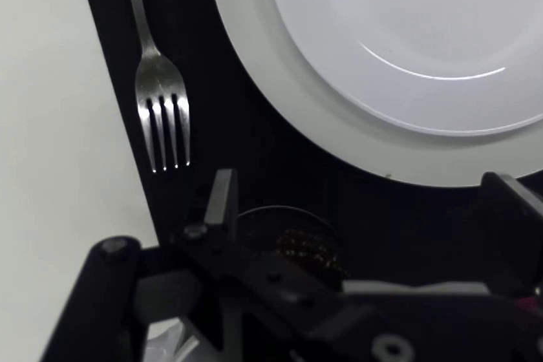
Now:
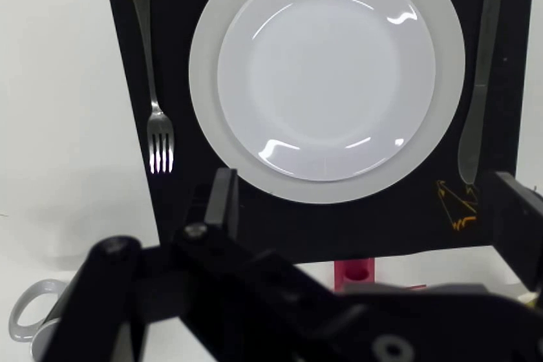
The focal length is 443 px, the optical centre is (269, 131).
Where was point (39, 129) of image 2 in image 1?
out of view
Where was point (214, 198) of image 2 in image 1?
on the gripper
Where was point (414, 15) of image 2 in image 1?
out of view
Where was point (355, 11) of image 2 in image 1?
out of view
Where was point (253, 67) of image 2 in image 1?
out of view
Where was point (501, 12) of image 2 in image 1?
out of view
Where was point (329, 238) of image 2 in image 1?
[488, 260]
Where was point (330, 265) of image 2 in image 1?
hidden
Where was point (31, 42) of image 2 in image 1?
out of view
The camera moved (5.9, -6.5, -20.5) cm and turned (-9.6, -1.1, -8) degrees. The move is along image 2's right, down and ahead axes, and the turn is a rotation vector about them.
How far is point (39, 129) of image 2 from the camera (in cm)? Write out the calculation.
Match in image 1: out of view, so can't triangulate
Estimated depth ≈ 43.1 cm
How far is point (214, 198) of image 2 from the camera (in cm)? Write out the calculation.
Match in image 1: it moves with the camera, so can't triangulate
Estimated depth ≈ 13.4 cm
